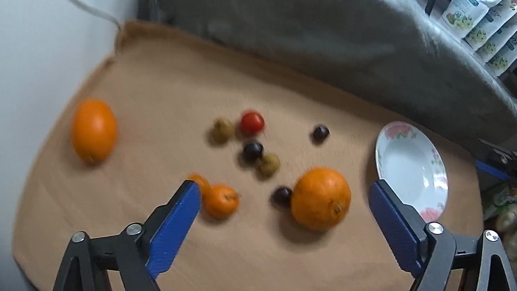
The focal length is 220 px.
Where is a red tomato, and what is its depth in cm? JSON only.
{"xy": [252, 123], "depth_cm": 25.4}
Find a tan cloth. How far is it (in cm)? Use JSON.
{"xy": [252, 281], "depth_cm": 17.7}
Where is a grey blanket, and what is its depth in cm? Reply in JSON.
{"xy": [363, 38], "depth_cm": 26.0}
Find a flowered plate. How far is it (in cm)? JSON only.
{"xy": [409, 163], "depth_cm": 31.4}
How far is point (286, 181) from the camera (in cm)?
25.0
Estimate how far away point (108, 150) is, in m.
0.173
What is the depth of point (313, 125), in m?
0.306
